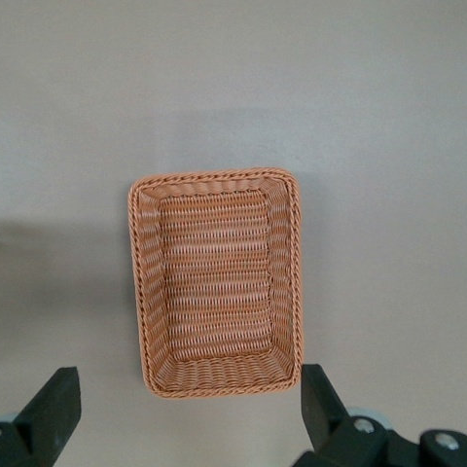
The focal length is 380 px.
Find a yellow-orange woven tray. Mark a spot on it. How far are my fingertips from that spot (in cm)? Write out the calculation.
Where the fingertips would meet: pixel (190, 372), depth ≈ 16.4 cm
Yellow-orange woven tray: pixel (216, 233), depth ≈ 59.9 cm
Forward = object depth − fingertip depth = 59.9 − 16.4 = 43.5 cm
Right of the fingertips ≈ 1.2 cm
Down from the fingertips ≈ -6.1 cm
Total distance = √(forward² + right² + down²) = √(43.5² + 1.2² + (-6.1)²) = 43.9 cm
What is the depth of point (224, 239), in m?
0.600
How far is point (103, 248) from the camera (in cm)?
60.3
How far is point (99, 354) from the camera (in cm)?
62.8
